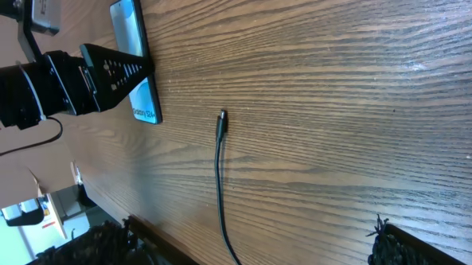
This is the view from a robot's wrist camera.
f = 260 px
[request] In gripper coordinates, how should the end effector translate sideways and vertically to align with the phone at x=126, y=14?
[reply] 16.1 cm left; 8.3 cm up
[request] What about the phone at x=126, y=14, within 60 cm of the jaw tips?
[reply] Yes
